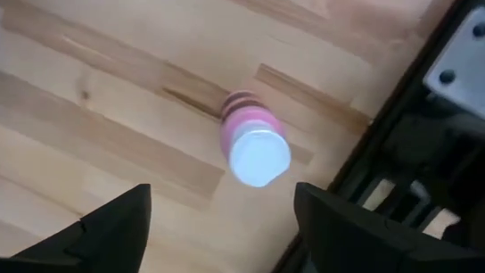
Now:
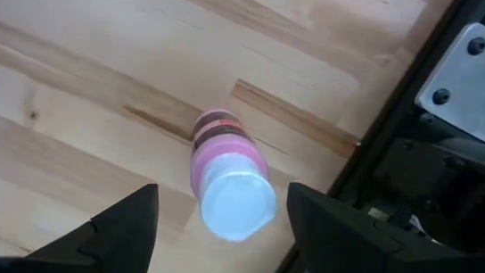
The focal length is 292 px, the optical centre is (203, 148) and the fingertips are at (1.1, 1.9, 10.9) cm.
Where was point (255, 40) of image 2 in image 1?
[277, 29]
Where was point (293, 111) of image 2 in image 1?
[311, 92]
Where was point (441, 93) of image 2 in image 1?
[448, 73]
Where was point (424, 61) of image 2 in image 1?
[435, 44]
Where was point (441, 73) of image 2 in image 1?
[447, 55]
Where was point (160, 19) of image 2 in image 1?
[195, 13]
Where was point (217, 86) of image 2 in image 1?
[242, 71]
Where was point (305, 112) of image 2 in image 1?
[322, 93]
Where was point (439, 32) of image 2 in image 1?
[450, 18]
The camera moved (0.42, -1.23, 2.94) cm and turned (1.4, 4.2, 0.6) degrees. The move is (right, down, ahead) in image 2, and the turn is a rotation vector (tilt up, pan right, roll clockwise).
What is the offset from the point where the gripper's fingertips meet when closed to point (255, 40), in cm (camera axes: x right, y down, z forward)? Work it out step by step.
Same point in image 1: (277, 29)
Lens distortion: small
Without the rotation = (277, 29) rotated by (-1.4, -4.2, -0.6) degrees = (253, 38)
Shift in x = 253 - 255 = -2 px, too small to triangulate
Estimated depth: about 17.8 cm
Right of the camera = (x - centre x) * depth / focal length = (255 - 203) * 17.8 / 292 = 3.2 cm
Down from the camera = (y - centre y) * depth / focal length = (40 - 148) * 17.8 / 292 = -6.6 cm
Offset = (right, down, depth) - fingertips = (3.2, -6.6, 17.8) - (1.1, 1.9, 10.9) = (2.1, -8.5, 6.9) cm
Would closing now pinch that exact spot? no
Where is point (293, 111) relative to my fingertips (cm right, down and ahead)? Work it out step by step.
Same point in image 1: (311, 92)
Lens distortion: small
Without the rotation = (311, 92) rotated by (-1.4, -4.2, -0.6) degrees = (286, 100)
Shift in y = 100 - 111 = -11 px
Pixels from centre = 100 - 148 = -48 px
Depth = (focal length * move down - pixels from centre * move ahead) / shift = (292 * (-1.23) - (-48) * 2.94) / (-11) = (-359.16 - (-141.12)) / (-11) = -218.04 / (-11) = 19.8 cm
Right of the camera = (x - centre x) * depth / focal length = (293 - 203) * 19.8 / 292 = 6.1 cm
Down from the camera = (y - centre y) * depth / focal length = (111 - 148) * 19.8 / 292 = -2.5 cm
Offset = (right, down, depth) - fingertips = (6.1, -2.5, 19.8) - (1.1, 1.9, 10.9) = (5.0, -4.4, 8.9) cm
Would closing now pinch that exact spot? no
